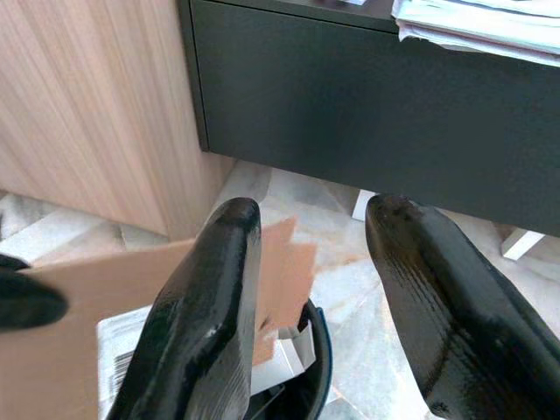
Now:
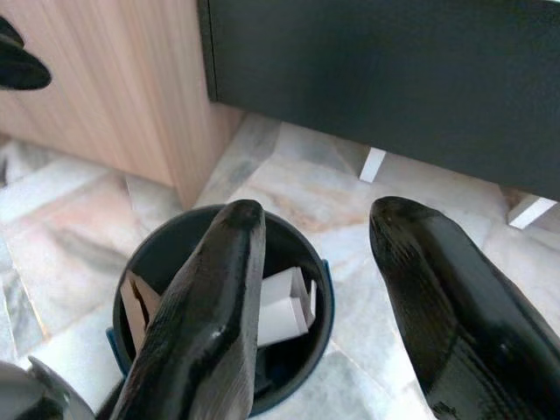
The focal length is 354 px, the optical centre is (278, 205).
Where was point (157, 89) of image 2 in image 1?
[150, 145]
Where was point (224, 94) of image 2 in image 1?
[215, 145]
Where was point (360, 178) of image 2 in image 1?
[352, 217]
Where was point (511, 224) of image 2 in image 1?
[505, 256]
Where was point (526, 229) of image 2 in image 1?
[520, 260]
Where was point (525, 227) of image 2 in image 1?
[519, 258]
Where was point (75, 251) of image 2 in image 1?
hidden
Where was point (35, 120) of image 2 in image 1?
[31, 176]
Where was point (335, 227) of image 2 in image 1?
[331, 267]
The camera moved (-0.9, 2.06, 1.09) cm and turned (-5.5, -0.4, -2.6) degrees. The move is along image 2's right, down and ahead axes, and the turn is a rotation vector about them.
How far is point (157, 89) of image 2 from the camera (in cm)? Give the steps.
In image 1: (150, 145)
Lens distortion: small
Corrected for the turn = (150, 145) rotated by (5.5, 0.4, 2.6) degrees = (154, 104)
Disparity in y = 104 - 89 = 15 px
Pixels from centre = 104 - 205 = -101 px
Depth = (focal length * move down - pixels from centre * move ahead) / disparity = (354 * 2.06 - (-101) * 1.09) / 15 = (729.24 - (-110.09)) / 15 = 839.33 / 15 = 56.0 cm
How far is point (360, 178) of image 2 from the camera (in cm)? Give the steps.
In image 1: (352, 217)
Lens distortion: small
Corrected for the turn = (352, 217) rotated by (5.5, 0.4, 2.6) degrees = (355, 186)
Disparity in y = 186 - 178 = 8 px, too small to triangulate
Estimated depth: about 94.2 cm
